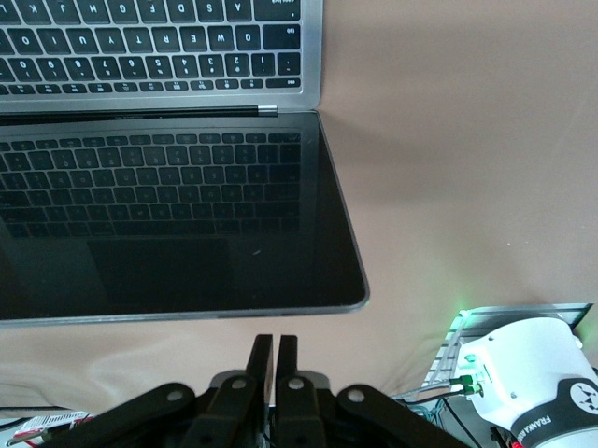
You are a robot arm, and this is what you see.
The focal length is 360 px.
> Which one is deeper in the image, the dark screen seen at x=168, y=224 or the spot at pixel x=104, y=355? Tell me briefly.
I'd go with the spot at pixel x=104, y=355.
> Is the spot at pixel x=405, y=276 at less than 0.7 m from the camera?
yes
> Is the spot at pixel x=364, y=382 nearer the camera than the spot at pixel x=116, y=51, or is it the reverse? Tell me briefly.
The nearer one is the spot at pixel x=116, y=51.
